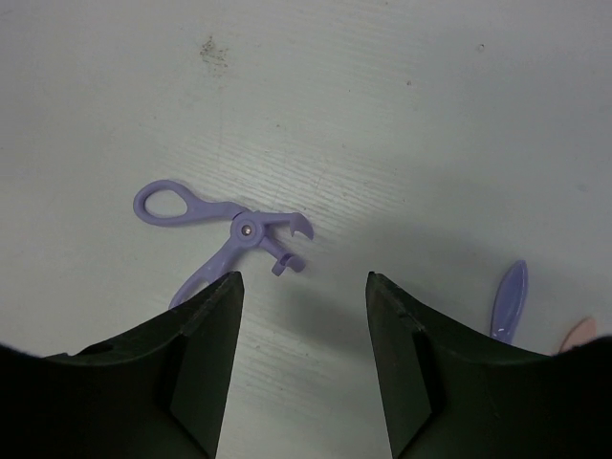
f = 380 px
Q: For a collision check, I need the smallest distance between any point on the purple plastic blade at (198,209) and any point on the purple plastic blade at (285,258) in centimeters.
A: 1.9 cm
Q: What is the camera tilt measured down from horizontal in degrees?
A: 83°
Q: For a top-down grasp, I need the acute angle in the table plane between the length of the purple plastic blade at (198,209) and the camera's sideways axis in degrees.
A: 0°
